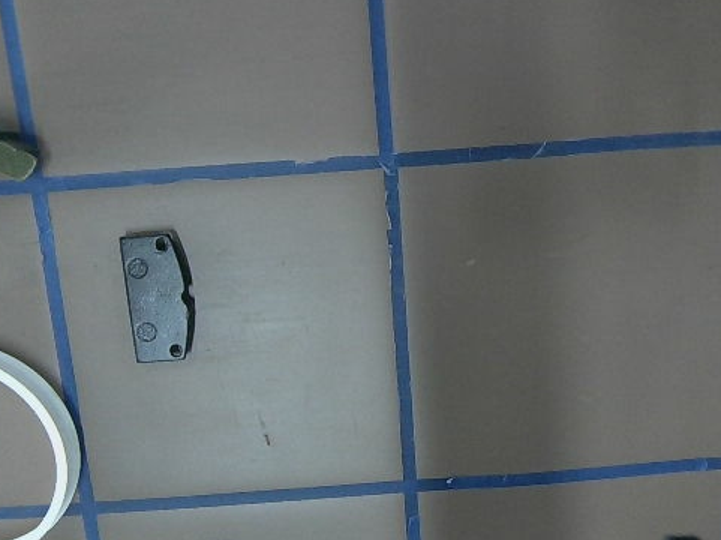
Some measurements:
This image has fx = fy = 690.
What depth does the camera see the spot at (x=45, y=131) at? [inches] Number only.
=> 19
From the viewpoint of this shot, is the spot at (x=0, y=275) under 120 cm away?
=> Yes
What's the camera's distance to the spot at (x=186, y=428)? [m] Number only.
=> 0.51
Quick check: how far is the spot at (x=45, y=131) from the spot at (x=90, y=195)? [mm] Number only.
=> 50
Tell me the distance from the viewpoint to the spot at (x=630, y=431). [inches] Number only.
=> 20
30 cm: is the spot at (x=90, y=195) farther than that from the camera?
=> Yes
